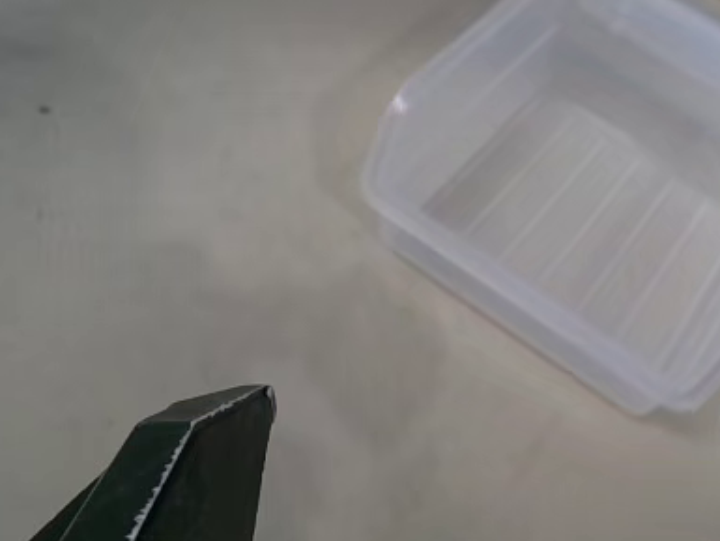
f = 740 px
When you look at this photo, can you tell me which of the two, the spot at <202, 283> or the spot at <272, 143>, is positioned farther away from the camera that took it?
spot at <272, 143>

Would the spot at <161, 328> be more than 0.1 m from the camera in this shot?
yes

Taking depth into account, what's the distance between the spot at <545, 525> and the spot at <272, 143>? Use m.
0.132

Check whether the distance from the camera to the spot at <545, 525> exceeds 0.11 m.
yes

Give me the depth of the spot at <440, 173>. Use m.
0.225

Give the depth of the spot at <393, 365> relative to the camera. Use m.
0.187

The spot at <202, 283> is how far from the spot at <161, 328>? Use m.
0.016

